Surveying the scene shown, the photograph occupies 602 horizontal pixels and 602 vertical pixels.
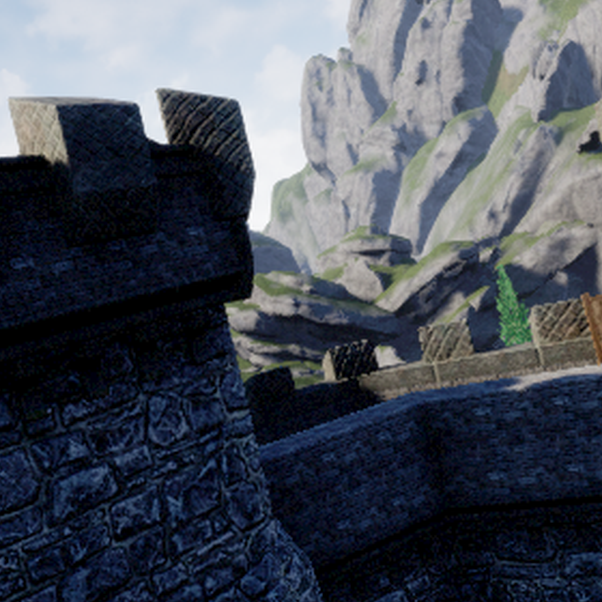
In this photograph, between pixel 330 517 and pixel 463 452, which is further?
pixel 463 452

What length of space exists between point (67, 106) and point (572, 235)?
79962 mm

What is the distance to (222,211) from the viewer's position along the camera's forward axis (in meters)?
10.9

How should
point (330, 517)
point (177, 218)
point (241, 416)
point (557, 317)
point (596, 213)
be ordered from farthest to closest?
point (596, 213) > point (557, 317) > point (330, 517) > point (241, 416) > point (177, 218)

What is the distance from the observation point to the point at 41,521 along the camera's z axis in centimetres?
868

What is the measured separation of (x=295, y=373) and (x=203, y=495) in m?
62.7

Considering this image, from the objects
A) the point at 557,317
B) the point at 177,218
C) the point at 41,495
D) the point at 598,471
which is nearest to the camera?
the point at 41,495

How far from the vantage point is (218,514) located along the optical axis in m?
10.9

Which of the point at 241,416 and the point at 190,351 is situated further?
the point at 241,416

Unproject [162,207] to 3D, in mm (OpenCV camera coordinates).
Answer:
(-2150, -1419, 10208)

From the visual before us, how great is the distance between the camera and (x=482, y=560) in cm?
1723

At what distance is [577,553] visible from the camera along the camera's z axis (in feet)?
55.2

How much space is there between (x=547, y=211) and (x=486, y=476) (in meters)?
74.6

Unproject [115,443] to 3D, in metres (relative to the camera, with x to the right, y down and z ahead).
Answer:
(-2.74, 2.08, 9.66)

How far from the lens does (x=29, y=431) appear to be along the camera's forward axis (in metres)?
8.69

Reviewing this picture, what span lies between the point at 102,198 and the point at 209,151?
2.53 meters

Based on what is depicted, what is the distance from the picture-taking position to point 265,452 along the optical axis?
48.2 ft

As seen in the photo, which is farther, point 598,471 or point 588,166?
point 588,166

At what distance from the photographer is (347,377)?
2090 cm

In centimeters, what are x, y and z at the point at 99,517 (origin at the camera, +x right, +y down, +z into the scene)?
(-287, 305, 933)

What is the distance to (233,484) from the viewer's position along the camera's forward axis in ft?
36.8

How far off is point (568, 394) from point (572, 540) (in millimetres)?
3527

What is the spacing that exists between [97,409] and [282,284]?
66842 millimetres
